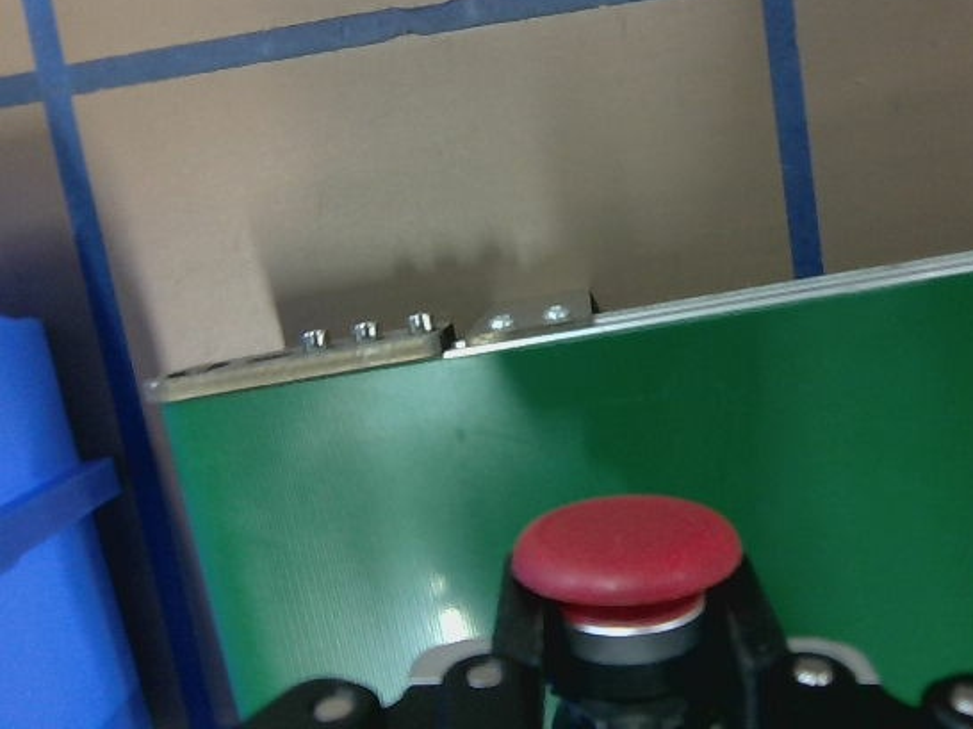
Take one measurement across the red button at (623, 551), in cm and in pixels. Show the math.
Physical size ≈ 3.9 cm
Endpoints: (515, 551), (740, 551)
Size in the image = 740 − 515 = 225 px
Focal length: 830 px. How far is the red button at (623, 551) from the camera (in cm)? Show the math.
Distance = focal length × physical size / size in the image = 830 × 3.9 / 225 = 14.4 cm
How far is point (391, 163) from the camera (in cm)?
27.4
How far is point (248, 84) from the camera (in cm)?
27.2
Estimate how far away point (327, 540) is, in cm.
22.3
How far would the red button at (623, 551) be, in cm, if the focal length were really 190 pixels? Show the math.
Distance = focal length × physical size / size in the image = 190 × 3.9 / 225 = 3.3 cm
